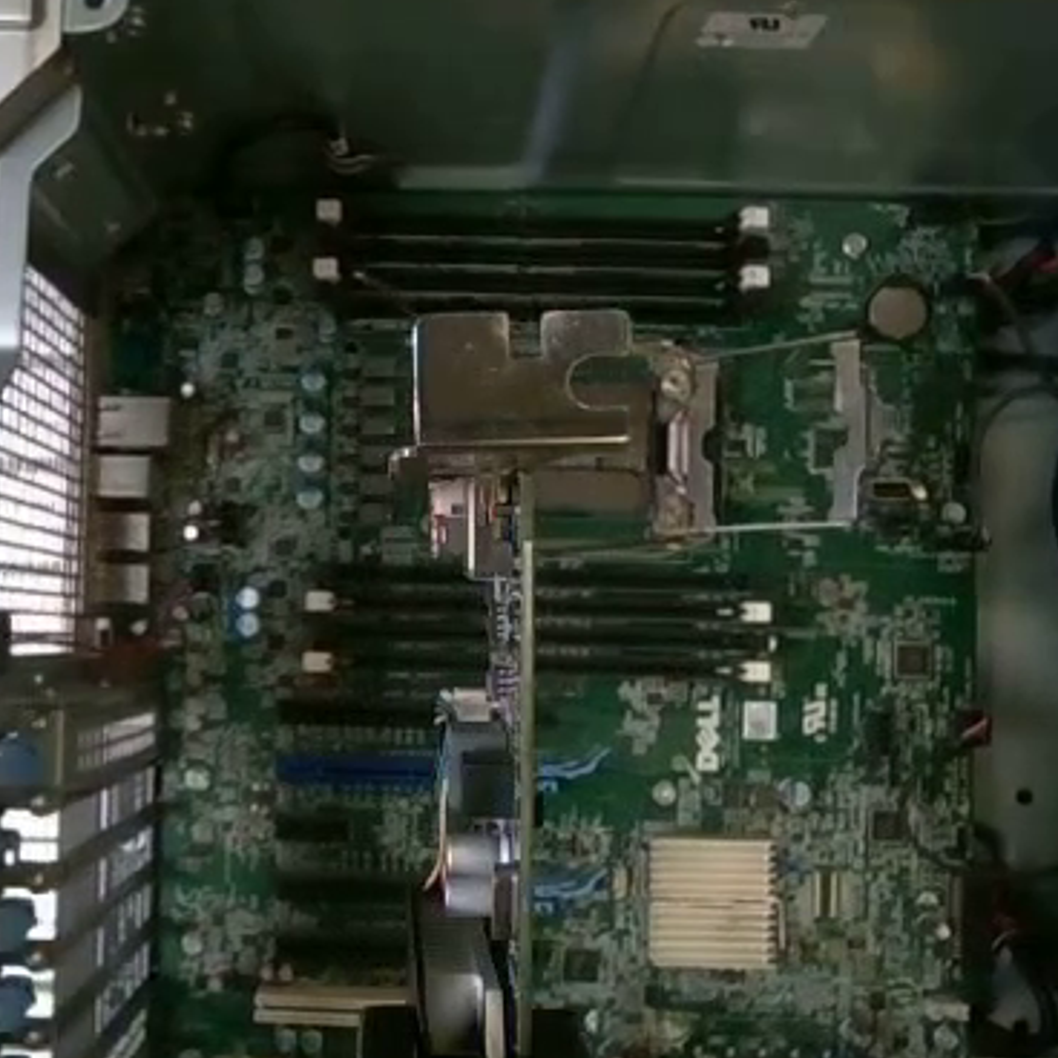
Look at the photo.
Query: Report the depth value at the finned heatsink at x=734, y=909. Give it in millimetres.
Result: 388 mm
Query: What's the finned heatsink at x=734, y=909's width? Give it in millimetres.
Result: 45 mm
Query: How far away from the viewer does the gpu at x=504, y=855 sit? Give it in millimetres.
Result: 136 mm
